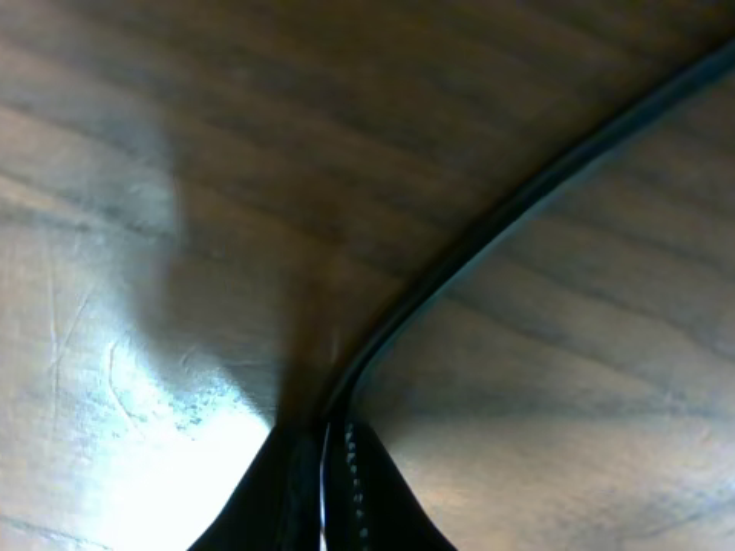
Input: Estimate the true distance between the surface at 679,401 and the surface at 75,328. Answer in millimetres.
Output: Best guess: 105 millimetres.
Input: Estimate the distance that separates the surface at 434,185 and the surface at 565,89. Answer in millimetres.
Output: Just about 21 millimetres.
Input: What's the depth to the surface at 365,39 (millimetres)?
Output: Approximately 63 millimetres.
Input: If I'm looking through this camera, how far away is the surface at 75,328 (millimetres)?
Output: The surface at 75,328 sits about 77 millimetres away.
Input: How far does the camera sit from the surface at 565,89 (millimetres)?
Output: Looks like 68 millimetres.
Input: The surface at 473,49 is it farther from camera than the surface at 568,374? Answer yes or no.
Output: no
